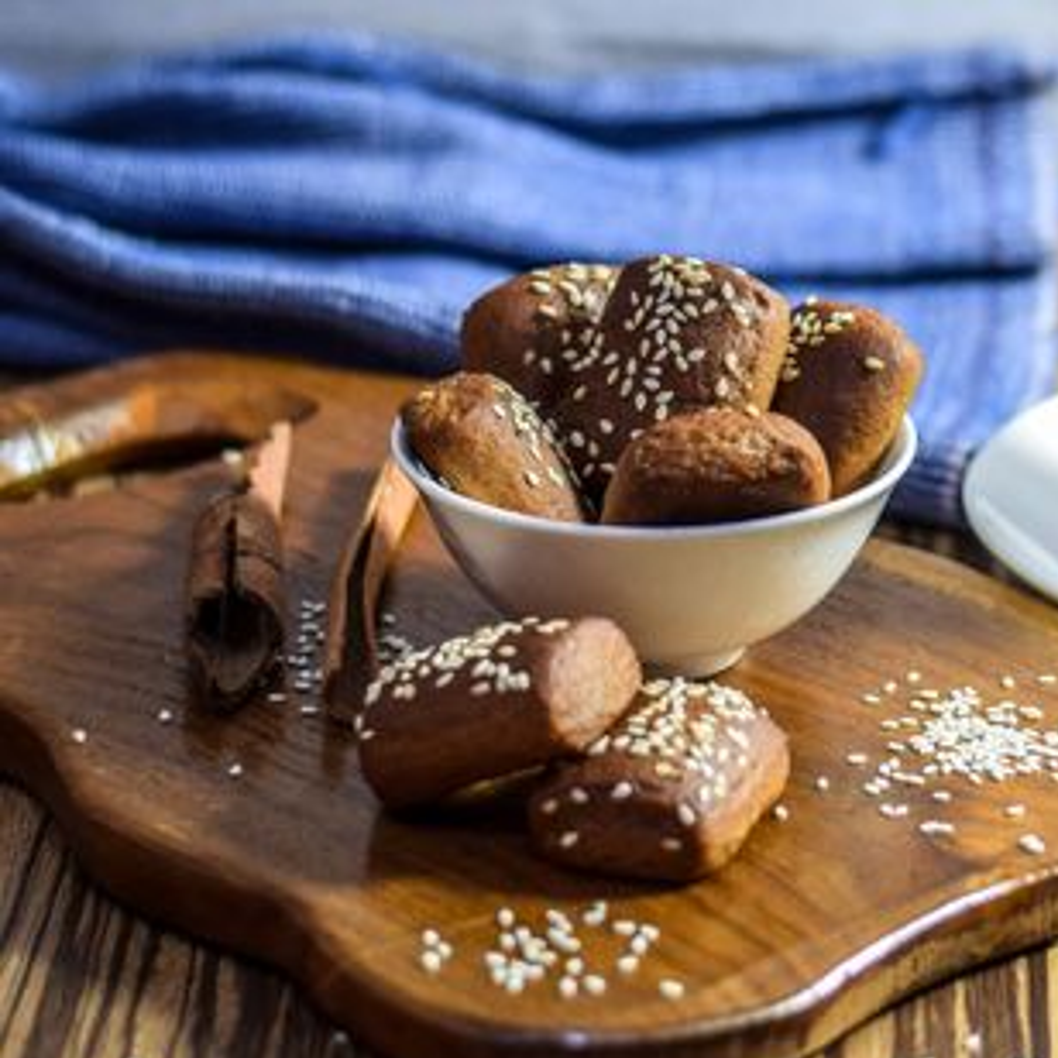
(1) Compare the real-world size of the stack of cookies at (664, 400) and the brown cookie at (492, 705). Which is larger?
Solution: stack of cookies
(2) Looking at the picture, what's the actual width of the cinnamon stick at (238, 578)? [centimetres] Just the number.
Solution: 1.9
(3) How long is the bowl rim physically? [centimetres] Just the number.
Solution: 9.6
